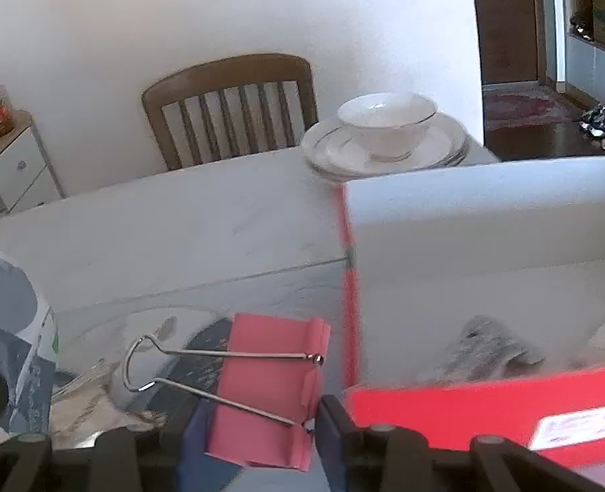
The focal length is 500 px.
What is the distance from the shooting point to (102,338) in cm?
45.5

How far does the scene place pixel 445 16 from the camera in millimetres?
1224

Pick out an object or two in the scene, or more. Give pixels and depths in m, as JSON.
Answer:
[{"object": "pink binder clip", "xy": [267, 389], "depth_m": 0.142}, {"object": "red box", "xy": [540, 415], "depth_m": 0.224}]

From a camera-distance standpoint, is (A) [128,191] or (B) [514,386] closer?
(B) [514,386]

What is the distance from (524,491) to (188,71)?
128.2 cm

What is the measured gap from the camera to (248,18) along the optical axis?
47.33 inches

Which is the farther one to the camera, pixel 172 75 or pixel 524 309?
pixel 172 75

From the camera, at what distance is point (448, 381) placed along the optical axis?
1.078 feet

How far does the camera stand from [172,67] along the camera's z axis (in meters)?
1.26

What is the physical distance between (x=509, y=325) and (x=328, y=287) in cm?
17.0

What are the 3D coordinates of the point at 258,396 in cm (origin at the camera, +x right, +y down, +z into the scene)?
(-1.3, 4.4, 14.1)

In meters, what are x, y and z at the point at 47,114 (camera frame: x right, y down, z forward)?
(-0.733, -0.401, 1.282)

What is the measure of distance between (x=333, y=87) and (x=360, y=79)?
0.08 metres

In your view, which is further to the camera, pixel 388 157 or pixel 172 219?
pixel 172 219

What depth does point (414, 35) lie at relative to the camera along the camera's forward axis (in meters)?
1.25

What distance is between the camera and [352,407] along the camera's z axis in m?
0.23

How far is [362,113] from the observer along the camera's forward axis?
0.58 m

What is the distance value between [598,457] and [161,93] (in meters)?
1.24
